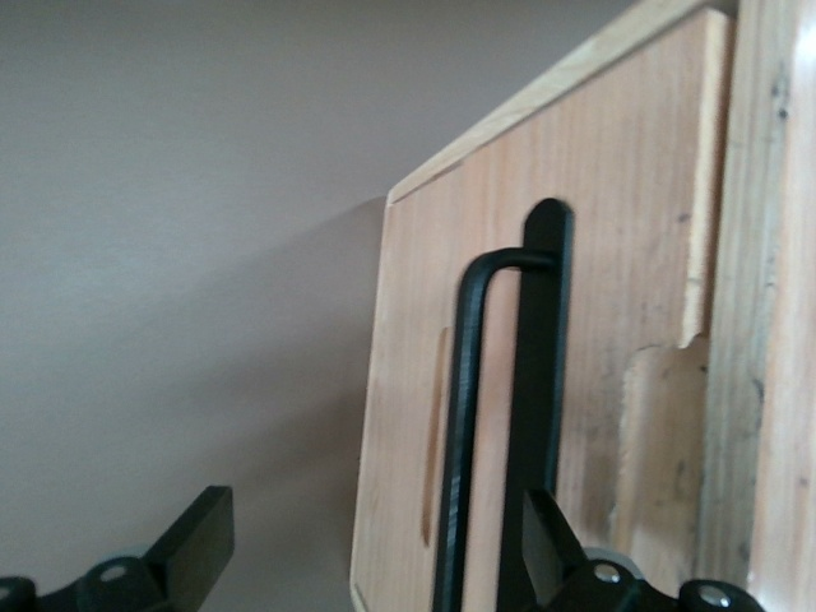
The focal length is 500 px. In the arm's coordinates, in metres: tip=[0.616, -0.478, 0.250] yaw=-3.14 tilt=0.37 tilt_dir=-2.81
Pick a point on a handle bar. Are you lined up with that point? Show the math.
Handle bar: at (463, 432)
Where the gripper would land: (287, 365)
Gap right in the image ~ 0.030 m
Gap up in the image ~ 0.011 m (measured in the arm's xy plane; from this camera angle, the point appears below the landing spot)
Image right, in the arm's axes = (cos(yaw), sin(yaw)) = (cos(-3.14), sin(-3.14)) = (-1.000, -0.002)
Image up, in the arm's axes = (-sin(yaw), cos(yaw)) = (0.002, -1.000)
Move = gap right * image right + gap up * image up = 0.030 * (-1.000, -0.002) + 0.011 * (0.002, -1.000) = (-0.030, -0.011) m
Goal = tip + move = (0.616, -0.478) + (-0.030, -0.011) = (0.586, -0.489) m
Length of the move = sqrt((-0.030)**2 + (-0.011)**2) = 0.032 m
Lined up (within 0.02 m)? 0.032 >= 0.02, so no
